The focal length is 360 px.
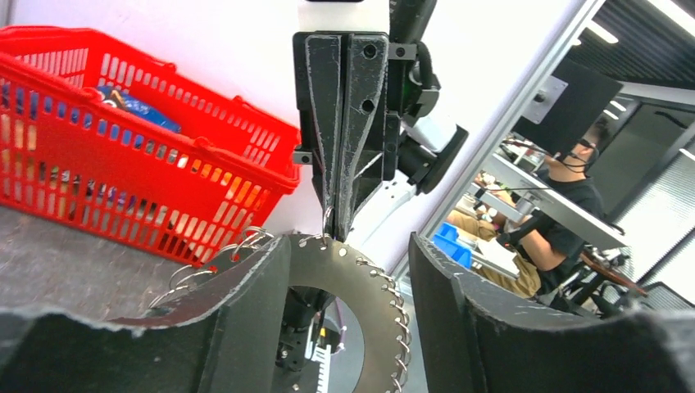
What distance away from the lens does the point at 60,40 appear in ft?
1.905

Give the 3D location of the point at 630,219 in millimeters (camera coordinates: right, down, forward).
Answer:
(3248, 255, 4099)

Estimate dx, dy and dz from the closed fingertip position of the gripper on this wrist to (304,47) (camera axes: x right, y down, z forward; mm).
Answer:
(-29, -114, 73)

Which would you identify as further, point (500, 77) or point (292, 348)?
point (500, 77)

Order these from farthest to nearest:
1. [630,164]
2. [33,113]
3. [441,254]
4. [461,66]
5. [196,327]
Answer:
1. [630,164]
2. [461,66]
3. [33,113]
4. [441,254]
5. [196,327]

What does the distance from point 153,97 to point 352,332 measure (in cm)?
62.5

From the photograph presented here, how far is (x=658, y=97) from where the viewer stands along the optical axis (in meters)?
4.125

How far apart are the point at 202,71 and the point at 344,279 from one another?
2.395 ft

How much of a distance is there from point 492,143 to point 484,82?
137 millimetres

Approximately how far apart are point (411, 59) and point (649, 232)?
16.065 ft

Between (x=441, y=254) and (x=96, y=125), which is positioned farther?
(x=96, y=125)

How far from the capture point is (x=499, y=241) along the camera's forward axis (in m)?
1.457

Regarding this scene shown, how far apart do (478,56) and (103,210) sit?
75.0 cm

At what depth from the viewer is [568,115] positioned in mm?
875

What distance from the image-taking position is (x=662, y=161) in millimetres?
3989

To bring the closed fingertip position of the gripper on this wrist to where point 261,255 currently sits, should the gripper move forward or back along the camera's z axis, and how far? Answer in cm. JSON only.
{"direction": "back", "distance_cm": 3.1}

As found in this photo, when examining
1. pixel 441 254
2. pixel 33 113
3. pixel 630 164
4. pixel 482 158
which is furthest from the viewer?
pixel 630 164

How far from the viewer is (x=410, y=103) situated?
0.348m

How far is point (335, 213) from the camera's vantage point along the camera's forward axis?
19.8 centimetres

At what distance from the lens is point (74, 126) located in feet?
1.546

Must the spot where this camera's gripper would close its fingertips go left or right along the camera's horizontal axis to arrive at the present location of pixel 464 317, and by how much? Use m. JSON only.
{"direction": "right", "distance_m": 0.026}

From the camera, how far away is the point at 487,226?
1.596 meters

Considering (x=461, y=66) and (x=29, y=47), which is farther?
(x=461, y=66)

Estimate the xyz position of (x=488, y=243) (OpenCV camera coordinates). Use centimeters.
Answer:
(56.2, 19.2, 146.3)

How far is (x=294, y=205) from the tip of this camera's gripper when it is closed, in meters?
0.744

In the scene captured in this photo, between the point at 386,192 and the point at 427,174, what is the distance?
0.234 ft

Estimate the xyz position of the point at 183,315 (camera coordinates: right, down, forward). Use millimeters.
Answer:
(-34, 24, 70)
